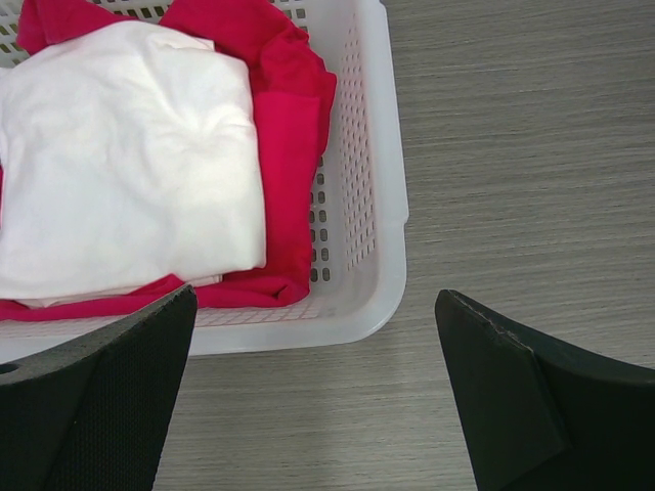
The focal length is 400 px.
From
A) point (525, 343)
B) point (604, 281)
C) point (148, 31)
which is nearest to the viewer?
point (525, 343)

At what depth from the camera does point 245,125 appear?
0.928ft

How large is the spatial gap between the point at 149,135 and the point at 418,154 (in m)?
0.206

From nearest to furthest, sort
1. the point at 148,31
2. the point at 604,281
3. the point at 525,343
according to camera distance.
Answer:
the point at 525,343, the point at 148,31, the point at 604,281

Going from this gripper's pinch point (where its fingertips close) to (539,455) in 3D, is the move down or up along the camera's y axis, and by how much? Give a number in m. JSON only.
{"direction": "down", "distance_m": 0.025}

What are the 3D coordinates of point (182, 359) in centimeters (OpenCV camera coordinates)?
(-4.9, 3.8, 13.5)

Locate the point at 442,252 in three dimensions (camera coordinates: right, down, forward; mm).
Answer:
(89, 3, 313)

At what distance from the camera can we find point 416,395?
0.952 ft

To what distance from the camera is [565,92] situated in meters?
0.338

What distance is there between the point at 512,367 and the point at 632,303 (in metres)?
0.272

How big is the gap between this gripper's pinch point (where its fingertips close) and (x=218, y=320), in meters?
0.103

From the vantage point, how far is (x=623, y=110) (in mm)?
330

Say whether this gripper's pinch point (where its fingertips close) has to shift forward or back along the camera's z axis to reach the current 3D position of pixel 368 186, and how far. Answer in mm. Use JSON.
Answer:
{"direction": "forward", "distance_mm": 80}

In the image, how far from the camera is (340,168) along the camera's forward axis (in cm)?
31.7

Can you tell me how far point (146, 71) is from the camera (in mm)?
278

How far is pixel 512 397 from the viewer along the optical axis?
0.306 ft

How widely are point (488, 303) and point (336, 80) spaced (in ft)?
0.676

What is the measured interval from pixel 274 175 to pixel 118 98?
12.3cm

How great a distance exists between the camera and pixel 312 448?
28.7 centimetres

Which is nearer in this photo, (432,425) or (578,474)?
(578,474)

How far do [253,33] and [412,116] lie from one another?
14.4 cm

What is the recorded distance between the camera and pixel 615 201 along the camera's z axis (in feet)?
1.028

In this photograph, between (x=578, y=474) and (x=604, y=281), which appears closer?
(x=578, y=474)

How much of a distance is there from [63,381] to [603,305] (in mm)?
337

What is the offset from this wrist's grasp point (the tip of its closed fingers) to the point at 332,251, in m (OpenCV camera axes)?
(0.006, -0.016, 0.165)

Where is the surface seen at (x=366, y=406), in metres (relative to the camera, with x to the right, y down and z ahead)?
(0.028, 0.115, 0.291)
